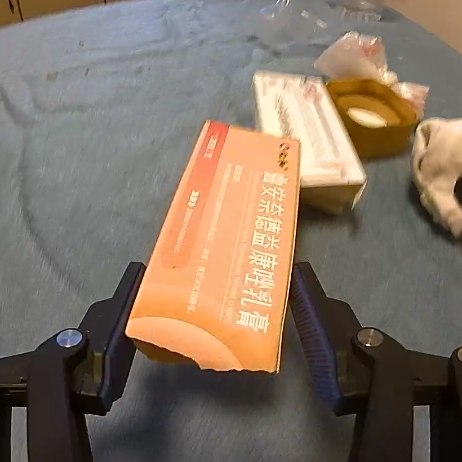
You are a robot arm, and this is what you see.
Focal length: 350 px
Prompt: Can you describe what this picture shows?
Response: A black two-fingered gripper is around an orange box with Chinese writing, above a blue cloth where a white box, a brown ring-shaped object and some other items lie.

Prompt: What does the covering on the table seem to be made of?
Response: Woven fabric

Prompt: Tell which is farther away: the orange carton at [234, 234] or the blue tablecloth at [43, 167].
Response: The blue tablecloth.

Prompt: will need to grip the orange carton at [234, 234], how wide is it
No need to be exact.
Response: 4 cm.

